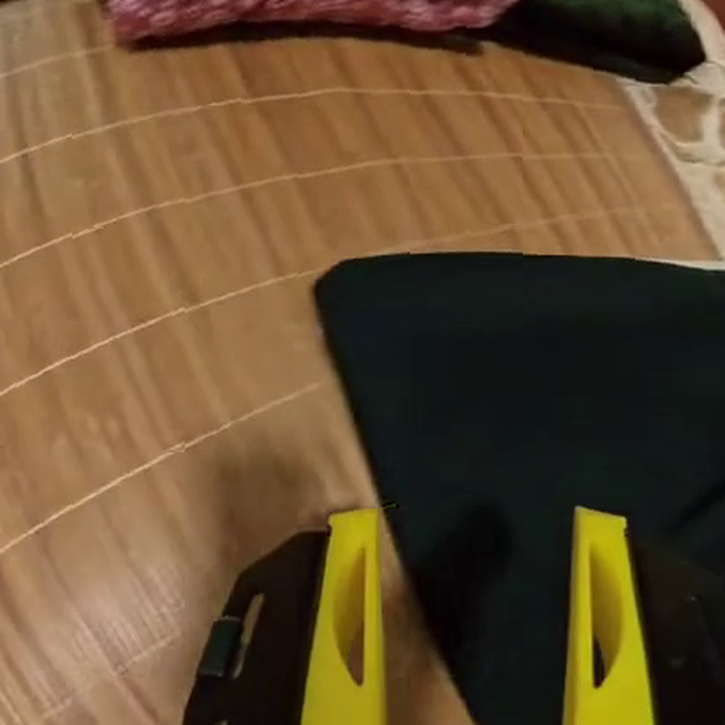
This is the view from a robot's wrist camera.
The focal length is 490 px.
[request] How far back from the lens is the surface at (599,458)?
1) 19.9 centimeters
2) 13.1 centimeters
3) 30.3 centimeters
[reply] 3
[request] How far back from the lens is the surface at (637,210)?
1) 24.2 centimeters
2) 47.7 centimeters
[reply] 2
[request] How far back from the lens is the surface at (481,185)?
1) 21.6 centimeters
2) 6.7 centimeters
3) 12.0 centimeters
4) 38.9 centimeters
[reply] 4
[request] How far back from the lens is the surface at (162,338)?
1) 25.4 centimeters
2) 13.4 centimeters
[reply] 1
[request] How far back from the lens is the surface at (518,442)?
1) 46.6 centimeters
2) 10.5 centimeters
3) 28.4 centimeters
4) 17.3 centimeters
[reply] 3
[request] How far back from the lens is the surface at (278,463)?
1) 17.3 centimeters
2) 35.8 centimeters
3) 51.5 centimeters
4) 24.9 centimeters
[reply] 4
